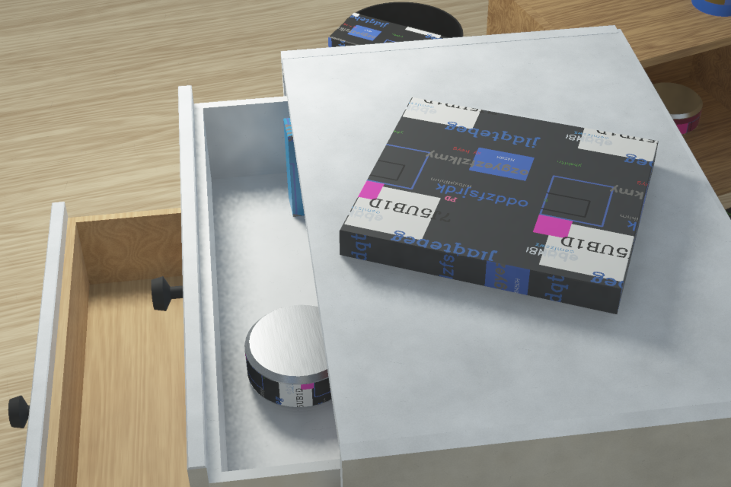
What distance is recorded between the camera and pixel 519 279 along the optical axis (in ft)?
2.687

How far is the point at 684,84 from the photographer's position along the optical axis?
1675 mm

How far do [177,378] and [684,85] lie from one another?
0.924 meters

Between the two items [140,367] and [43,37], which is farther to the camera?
[43,37]

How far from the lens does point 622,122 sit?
984 millimetres

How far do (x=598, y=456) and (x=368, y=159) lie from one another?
1.051ft

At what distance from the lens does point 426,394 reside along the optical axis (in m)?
0.758

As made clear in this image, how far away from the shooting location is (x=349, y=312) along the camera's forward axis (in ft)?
2.676

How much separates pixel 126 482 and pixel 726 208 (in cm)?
85.0

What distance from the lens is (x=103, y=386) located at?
1081mm

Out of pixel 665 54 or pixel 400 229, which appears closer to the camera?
pixel 400 229

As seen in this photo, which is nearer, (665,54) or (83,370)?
(83,370)

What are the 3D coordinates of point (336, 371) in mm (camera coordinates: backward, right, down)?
(-774, -19, 84)

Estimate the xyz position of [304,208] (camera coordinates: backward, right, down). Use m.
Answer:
(-0.902, -0.046, -0.026)

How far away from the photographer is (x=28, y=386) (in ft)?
4.144

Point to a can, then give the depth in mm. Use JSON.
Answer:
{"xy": [288, 358], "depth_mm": 894}

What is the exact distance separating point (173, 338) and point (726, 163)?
0.793 meters

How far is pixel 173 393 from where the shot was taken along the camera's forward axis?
1074 millimetres
